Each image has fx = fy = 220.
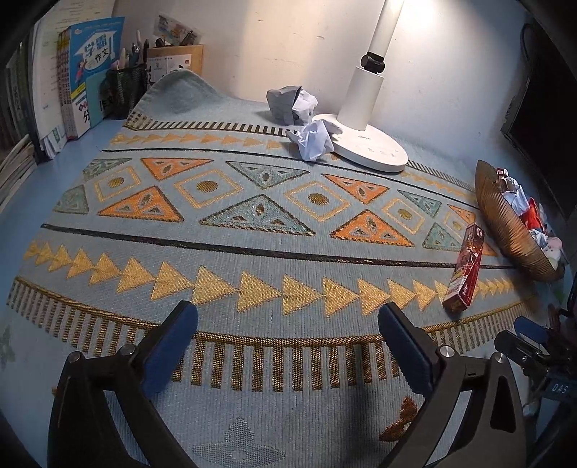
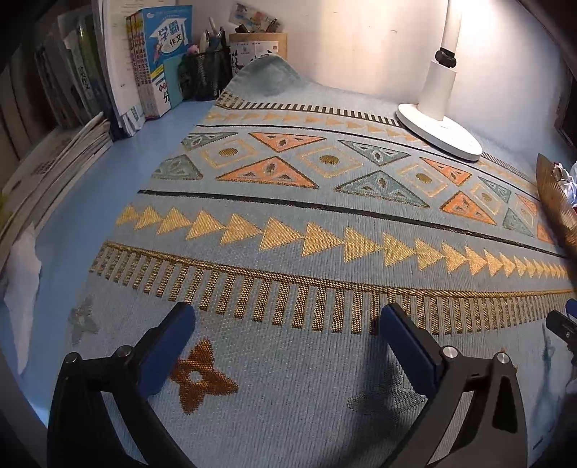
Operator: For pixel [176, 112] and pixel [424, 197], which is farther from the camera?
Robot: It would be pixel [176, 112].
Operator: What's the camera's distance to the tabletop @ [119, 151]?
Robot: Maybe 23.5 cm.
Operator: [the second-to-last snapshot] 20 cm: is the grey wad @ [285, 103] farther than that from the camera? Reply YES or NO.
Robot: YES
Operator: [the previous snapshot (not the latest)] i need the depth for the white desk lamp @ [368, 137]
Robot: It's 29.8 cm away.
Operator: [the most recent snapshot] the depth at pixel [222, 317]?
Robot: That's 11.3 cm.
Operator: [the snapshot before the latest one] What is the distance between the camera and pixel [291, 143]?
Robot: I'd say 26.3 cm.
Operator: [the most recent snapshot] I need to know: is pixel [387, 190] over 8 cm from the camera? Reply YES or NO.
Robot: YES
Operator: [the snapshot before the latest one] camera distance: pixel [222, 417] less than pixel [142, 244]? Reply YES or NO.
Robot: YES
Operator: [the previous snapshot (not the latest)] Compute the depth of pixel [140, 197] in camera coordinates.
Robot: Close to 16.1 cm.
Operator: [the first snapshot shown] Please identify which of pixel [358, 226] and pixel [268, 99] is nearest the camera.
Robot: Pixel [358, 226] is the nearer one.
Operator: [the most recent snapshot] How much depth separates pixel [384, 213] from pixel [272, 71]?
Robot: Looks like 11.5 cm.
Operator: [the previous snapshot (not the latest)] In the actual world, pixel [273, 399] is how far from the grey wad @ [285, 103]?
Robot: About 33.0 cm apart.
